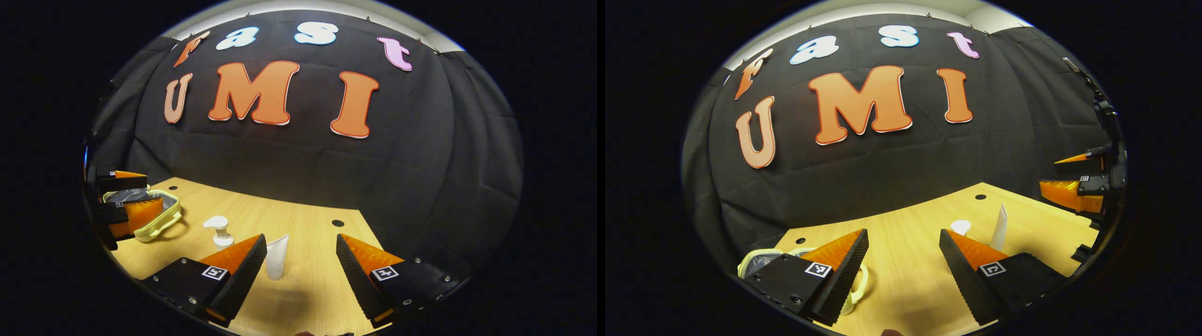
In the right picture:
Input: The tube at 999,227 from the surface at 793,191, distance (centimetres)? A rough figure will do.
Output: 74 cm
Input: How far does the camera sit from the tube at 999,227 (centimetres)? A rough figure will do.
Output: 26 cm
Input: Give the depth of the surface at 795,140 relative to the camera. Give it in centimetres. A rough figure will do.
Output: 47 cm
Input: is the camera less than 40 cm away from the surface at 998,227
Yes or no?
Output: yes
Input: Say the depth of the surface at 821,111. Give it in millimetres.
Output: 465 mm
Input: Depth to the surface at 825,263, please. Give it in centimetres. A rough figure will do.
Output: 7 cm
